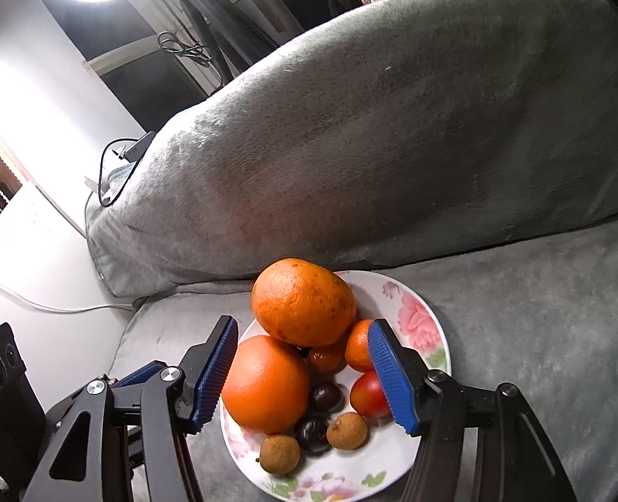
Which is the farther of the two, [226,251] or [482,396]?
[226,251]

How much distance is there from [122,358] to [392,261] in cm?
50.6

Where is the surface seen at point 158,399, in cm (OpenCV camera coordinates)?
(-4.3, 4.3, 5.9)

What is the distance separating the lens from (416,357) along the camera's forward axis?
83 millimetres

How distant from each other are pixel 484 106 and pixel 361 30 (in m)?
0.08

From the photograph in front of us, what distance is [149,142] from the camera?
336 millimetres

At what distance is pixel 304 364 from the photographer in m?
0.18

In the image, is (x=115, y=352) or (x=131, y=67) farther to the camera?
(x=131, y=67)

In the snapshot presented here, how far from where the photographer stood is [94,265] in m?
0.42

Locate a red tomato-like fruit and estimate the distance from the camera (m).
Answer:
(368, 394), 0.139 m

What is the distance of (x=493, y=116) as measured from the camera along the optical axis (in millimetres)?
112

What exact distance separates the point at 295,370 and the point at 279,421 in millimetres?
37

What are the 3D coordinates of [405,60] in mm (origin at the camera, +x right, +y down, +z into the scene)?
(51, -100, 107)

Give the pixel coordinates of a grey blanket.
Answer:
[536,327]

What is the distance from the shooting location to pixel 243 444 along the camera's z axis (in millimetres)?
157

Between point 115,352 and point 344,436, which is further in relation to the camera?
point 115,352

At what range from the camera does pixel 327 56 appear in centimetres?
11.7

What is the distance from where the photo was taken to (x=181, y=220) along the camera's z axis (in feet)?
0.78

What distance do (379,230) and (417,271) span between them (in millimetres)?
51
